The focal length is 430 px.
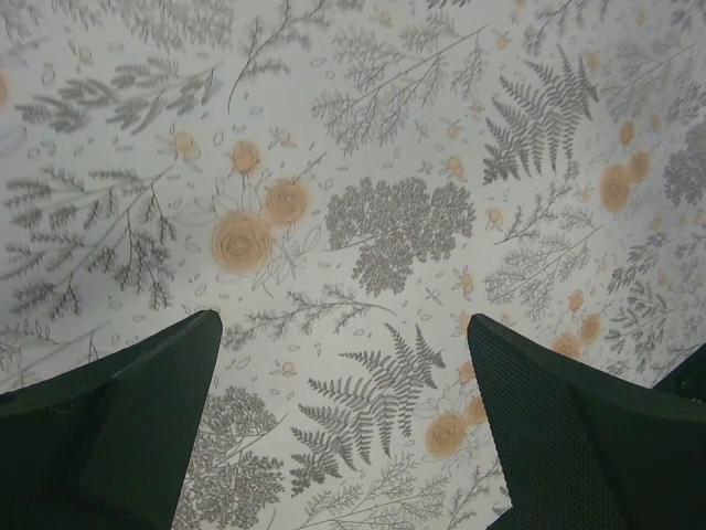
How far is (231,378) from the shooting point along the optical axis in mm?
291

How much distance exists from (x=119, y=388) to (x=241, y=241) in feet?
0.668

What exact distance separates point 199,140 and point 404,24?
0.567 feet

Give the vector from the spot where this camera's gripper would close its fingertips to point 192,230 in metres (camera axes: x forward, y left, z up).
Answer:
(0.122, 0.094, 0.042)

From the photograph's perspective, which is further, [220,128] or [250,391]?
[250,391]

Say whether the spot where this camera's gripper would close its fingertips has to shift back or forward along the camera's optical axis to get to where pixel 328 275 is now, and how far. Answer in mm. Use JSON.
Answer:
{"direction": "forward", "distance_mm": 161}

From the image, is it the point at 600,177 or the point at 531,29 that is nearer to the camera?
the point at 531,29

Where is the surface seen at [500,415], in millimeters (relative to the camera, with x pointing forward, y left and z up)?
(118, -43, -40)

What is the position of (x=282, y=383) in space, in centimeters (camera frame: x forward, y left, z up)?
(30.6, 4.3, -8.1)

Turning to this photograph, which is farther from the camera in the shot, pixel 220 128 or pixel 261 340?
pixel 261 340

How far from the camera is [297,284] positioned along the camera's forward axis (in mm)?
302

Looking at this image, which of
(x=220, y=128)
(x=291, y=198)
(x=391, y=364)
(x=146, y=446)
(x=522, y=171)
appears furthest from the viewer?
(x=522, y=171)

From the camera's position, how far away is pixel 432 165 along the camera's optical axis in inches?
13.20

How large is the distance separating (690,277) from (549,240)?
0.231 meters

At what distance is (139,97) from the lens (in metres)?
0.252

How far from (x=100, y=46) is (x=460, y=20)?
0.254 m

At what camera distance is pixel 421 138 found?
329 mm

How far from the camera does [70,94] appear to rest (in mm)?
238

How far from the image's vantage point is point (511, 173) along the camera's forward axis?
0.368 meters

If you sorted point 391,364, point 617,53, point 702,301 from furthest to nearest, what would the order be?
point 702,301, point 617,53, point 391,364

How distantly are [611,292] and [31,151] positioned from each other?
49.4cm

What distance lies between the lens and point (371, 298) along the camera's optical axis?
32.6 cm

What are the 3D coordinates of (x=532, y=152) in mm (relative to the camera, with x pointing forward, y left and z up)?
(374, -164, 101)

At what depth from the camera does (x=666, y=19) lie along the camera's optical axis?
1.399 feet

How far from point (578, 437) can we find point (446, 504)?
35.0cm

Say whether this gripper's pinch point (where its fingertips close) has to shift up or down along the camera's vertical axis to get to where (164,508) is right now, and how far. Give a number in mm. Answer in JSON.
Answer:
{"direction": "down", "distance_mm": 43}

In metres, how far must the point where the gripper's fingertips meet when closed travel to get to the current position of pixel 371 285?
0.177
